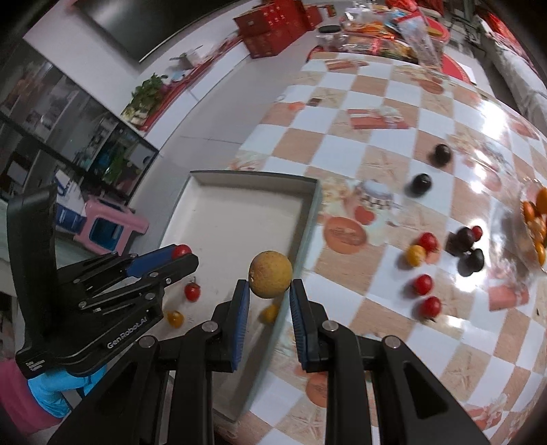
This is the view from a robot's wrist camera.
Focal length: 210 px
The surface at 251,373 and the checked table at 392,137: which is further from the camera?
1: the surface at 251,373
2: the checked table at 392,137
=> 2
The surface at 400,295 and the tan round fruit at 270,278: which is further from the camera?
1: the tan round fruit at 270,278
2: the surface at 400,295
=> 2
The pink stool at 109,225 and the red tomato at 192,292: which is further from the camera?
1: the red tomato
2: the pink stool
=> 2
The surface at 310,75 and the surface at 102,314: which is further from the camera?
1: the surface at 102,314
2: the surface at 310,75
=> 2
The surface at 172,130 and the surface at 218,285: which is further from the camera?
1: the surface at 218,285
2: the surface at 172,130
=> 2
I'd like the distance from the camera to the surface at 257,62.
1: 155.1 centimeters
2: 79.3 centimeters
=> 1
